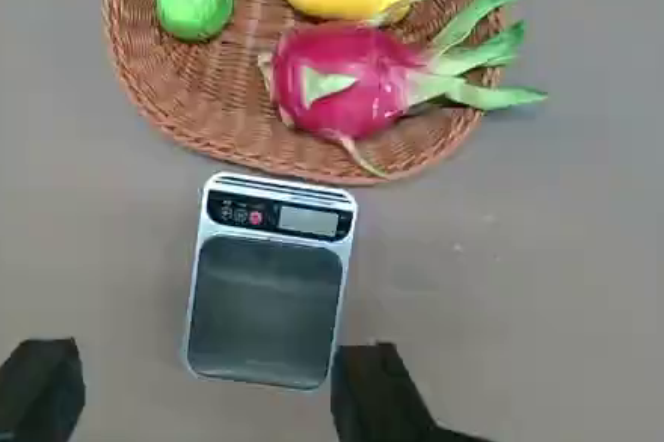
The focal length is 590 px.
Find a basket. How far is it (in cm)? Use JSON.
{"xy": [159, 89], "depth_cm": 53.5}
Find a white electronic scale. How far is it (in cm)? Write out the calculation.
Location: (267, 281)
Edges: (191, 271), (342, 291)
Span in pixels = √((342 - 191)² + (291 - 271)²) = 152 px
True span ≈ 14.6 cm
Distance = focal length · true span / span in pixels = 590 · 14.6 / 152 = 56.7 cm
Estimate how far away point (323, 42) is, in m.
0.46
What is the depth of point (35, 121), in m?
0.58
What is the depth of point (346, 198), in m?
0.56
